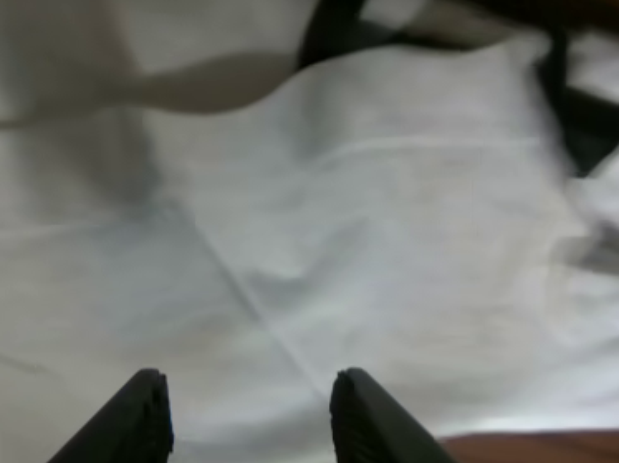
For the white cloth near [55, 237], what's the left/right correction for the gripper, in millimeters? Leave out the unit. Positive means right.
-51

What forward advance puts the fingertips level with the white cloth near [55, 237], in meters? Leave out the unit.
0.053

